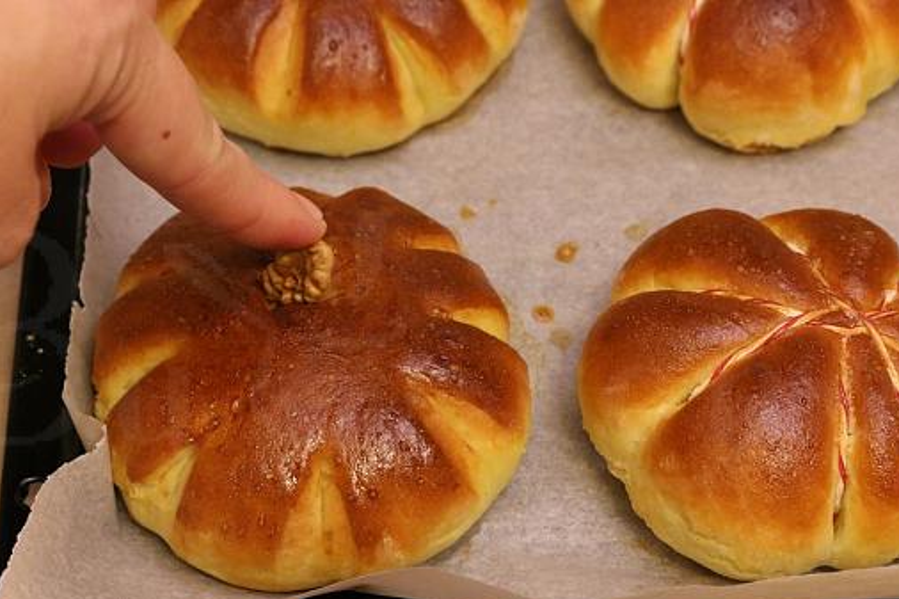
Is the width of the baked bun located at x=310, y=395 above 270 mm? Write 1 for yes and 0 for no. 0
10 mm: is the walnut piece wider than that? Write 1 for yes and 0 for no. 1
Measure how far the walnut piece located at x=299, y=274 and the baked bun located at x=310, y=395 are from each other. Looks like 33 mm.
